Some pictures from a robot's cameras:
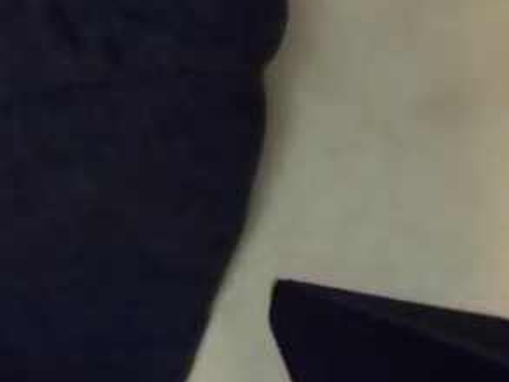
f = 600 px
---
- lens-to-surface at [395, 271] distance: 18.5 cm
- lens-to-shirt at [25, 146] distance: 16.8 cm
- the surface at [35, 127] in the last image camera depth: 16.7 cm
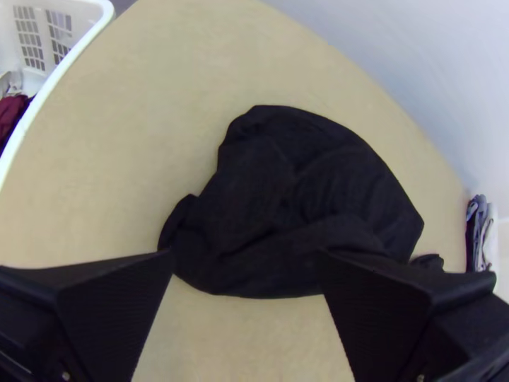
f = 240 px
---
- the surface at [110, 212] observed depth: 19.5 cm
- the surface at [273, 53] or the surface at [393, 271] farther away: The surface at [273, 53]
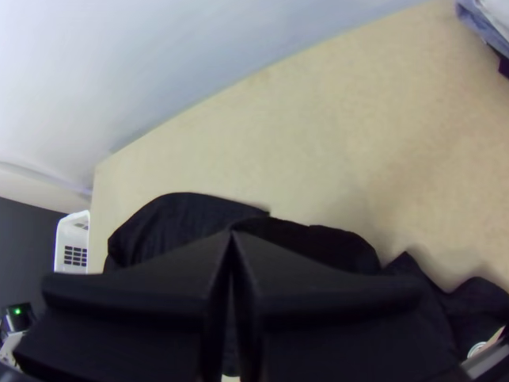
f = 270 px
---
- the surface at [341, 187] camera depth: 29.3 cm
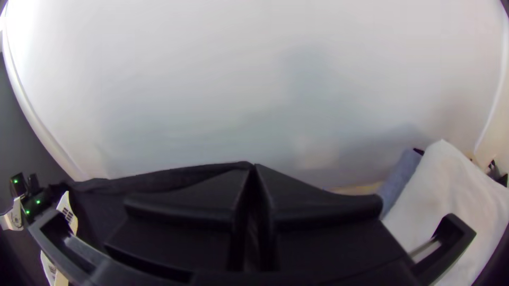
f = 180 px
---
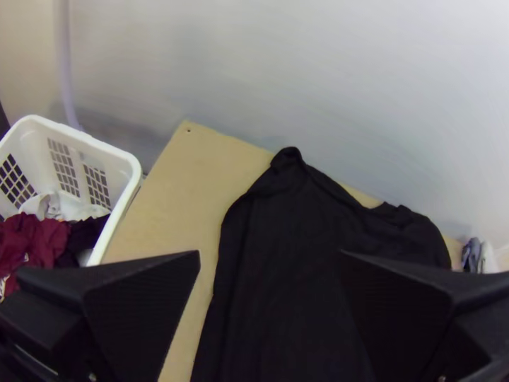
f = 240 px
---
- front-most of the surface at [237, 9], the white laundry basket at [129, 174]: The surface at [237, 9]
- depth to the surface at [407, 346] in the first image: 7.7 cm
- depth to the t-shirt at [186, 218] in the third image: 41.7 cm
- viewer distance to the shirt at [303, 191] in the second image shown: 27.1 cm
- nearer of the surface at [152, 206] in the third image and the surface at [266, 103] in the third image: The surface at [266, 103] in the third image
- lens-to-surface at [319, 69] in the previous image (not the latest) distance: 22.5 cm
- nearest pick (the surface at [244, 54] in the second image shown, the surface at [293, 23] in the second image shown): The surface at [244, 54] in the second image shown
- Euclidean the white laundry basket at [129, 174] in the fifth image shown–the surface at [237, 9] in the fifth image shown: 37.1 cm
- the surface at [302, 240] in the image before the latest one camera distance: 3.4 cm
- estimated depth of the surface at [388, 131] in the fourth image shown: 27.1 cm
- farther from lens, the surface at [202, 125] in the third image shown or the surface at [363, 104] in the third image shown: The surface at [202, 125] in the third image shown
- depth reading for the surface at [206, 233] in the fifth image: 38.8 cm
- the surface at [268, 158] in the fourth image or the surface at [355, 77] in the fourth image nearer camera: The surface at [355, 77] in the fourth image
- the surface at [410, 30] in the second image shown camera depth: 31.5 cm
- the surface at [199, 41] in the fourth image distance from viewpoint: 21.8 cm
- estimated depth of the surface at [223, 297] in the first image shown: 18.4 cm
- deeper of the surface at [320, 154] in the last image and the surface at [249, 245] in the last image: The surface at [320, 154] in the last image
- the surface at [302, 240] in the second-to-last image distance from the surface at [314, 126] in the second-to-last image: 26.6 cm
